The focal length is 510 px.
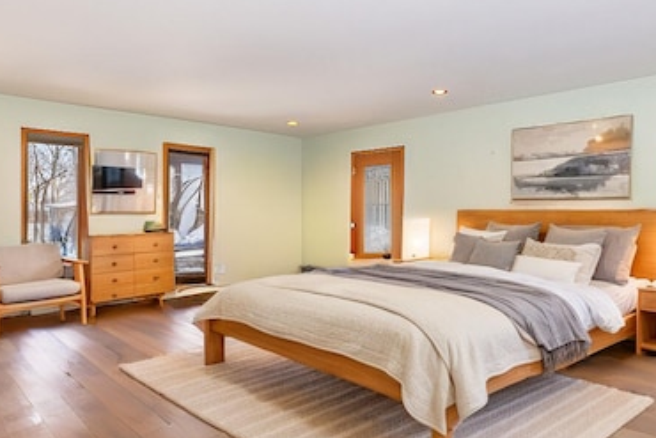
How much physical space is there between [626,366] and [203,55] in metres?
3.90

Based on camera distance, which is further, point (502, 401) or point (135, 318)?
point (135, 318)

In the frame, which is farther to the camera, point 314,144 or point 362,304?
point 314,144

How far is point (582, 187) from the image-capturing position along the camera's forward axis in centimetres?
460

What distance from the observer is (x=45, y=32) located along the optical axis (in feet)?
11.5

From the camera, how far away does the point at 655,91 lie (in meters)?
4.11

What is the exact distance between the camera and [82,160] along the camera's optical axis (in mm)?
6003

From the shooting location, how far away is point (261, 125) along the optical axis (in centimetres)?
678

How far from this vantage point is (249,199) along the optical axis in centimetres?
728

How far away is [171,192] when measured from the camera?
22.4ft

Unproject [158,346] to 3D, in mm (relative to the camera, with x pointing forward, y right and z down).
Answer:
(4300, -1379, 1061)

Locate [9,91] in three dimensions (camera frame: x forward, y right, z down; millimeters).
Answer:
(5297, -3097, -1247)

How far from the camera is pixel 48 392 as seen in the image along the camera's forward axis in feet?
10.7

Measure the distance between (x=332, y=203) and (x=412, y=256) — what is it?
1918mm

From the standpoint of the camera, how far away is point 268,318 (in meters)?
3.13

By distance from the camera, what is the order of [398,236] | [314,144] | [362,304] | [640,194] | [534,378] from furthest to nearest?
[314,144] → [398,236] → [640,194] → [534,378] → [362,304]

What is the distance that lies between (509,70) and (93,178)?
462cm

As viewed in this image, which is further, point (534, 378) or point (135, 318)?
point (135, 318)

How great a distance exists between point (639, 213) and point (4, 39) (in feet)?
16.6

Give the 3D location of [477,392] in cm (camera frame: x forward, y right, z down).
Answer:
(219, 67, 78)

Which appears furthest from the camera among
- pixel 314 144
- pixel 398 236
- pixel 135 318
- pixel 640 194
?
pixel 314 144

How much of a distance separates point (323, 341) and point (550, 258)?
2245 millimetres

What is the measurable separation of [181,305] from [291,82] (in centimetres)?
309
